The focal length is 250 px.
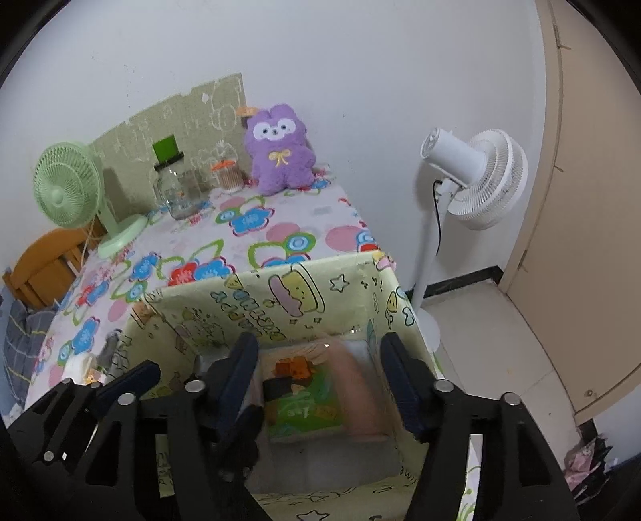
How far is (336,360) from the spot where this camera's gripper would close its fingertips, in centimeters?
5.6

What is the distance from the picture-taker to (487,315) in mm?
1000

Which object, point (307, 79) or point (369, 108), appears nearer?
point (307, 79)

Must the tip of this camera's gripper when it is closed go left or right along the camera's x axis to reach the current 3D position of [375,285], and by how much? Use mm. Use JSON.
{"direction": "right", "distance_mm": 38}

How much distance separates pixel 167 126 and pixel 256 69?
258 mm

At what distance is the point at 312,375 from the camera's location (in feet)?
0.569

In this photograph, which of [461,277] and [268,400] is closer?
[268,400]

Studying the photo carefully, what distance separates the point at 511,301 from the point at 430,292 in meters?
0.495

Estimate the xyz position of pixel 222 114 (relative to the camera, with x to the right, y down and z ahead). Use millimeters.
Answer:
(-231, -385, 470)

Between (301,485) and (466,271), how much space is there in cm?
119.7

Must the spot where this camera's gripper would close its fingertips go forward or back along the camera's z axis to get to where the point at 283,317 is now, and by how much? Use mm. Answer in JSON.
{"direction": "forward", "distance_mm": 54}

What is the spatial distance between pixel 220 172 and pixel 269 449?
0.534 meters

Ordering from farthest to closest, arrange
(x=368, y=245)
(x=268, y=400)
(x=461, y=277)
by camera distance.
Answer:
(x=461, y=277)
(x=368, y=245)
(x=268, y=400)

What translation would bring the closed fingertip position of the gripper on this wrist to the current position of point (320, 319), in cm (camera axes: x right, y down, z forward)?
(0.1, -0.2, 5.8)

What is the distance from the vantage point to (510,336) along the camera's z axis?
0.888m

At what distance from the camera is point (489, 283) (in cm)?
113.5

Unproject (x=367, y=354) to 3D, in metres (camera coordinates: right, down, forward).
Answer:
(0.039, 0.064, 0.187)

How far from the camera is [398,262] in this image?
2.954ft

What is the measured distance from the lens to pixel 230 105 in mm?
459

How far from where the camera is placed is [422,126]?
1.843ft

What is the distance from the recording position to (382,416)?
0.141m

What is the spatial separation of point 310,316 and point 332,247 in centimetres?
16.4

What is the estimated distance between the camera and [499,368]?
0.803 metres

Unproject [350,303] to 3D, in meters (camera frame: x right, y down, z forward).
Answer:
(0.024, 0.021, 0.182)

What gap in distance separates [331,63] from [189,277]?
561 millimetres

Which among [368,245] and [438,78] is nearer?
[368,245]

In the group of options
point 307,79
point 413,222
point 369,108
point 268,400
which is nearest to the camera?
point 268,400
